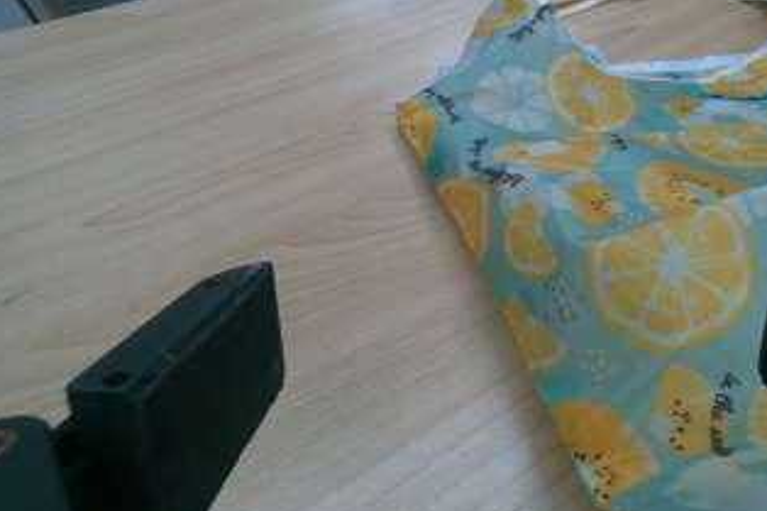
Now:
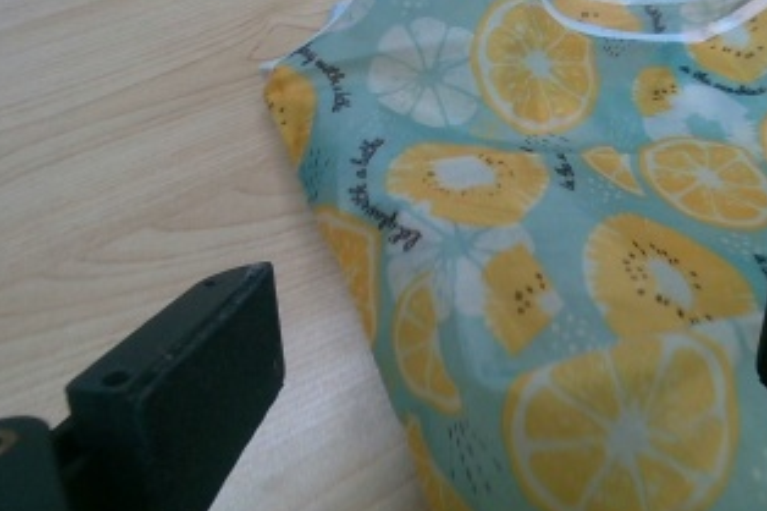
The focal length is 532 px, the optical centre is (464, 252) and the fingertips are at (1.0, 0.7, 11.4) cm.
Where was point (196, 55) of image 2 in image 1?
[309, 132]
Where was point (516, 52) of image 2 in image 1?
[574, 86]
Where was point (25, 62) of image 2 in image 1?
[188, 143]
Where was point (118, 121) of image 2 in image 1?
[255, 176]
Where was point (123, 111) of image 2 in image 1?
[258, 169]
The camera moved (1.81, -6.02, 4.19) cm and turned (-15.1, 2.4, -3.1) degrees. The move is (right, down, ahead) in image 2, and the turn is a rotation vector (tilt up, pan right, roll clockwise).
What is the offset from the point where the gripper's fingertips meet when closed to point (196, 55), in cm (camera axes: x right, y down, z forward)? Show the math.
Same point in image 1: (309, 132)
Lens distortion: small
With the camera's turn undone = (309, 132) rotated by (15.1, -2.4, 3.1) degrees = (278, -42)
Disparity in y = -42 − 55 = -97 px
Pixels from centre = -42 − 252 = -294 px
Depth = (focal length × move down − pixels from centre × move ahead) ÷ disparity = (532 × (-6.02) − (-294) × 4.19) ÷ (-97) = (-3202.64 − (-1231.86)) ÷ (-97) = -1970.78 ÷ (-97) = 20.3 cm
Right of the camera = (x − centre x) × depth ÷ focal length = (196 − 464) × 20.3 ÷ 532 = -10.2 cm
Down from the camera = (y − centre y) × depth ÷ focal length = (55 − 252) × 20.3 ÷ 532 = -7.5 cm
Offset = (right, down, depth) − fingertips = (-10.2, -7.5, 20.3) − (1.0, 0.7, 11.4) = (-11.2, -8.2, 8.9) cm
Between the fingers? no
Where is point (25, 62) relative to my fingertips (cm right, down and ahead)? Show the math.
Same point in image 1: (188, 143)
Lens distortion: small
With the camera's turn undone = (188, 143) rotated by (15.1, -2.4, 3.1) degrees = (140, -38)
Disparity in x = 140 − 25 = 115 px
Pixels from centre = 140 − 464 = -324 px
Depth = (focal length × move right − pixels from centre × move ahead) ÷ disparity = (532 × 1.81 − (-324) × 4.19) ÷ 115 = (962.92 − (-1357.56)) ÷ 115 = 2320.48 ÷ 115 = 20.2 cm
Right of the camera ≈ -16.9 cm
Down from the camera ≈ -7.3 cm
Offset = (right, down, depth) − fingertips = (-16.9, -7.3, 20.2) − (1.0, 0.7, 11.4) = (-17.9, -8.0, 8.8) cm
Between the fingers? no
